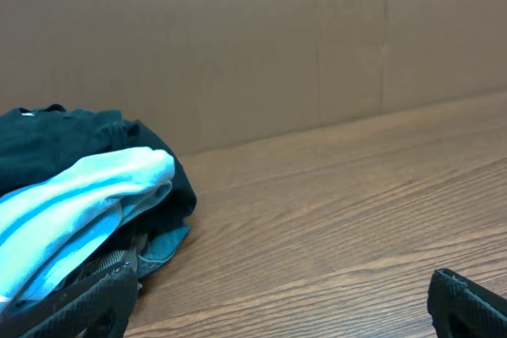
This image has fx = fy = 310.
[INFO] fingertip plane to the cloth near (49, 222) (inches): 4.8
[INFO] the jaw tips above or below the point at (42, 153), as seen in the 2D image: below
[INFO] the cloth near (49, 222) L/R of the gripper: left
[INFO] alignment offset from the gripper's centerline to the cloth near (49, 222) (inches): left by 7.1; down by 2.6
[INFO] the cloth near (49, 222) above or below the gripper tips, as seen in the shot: above
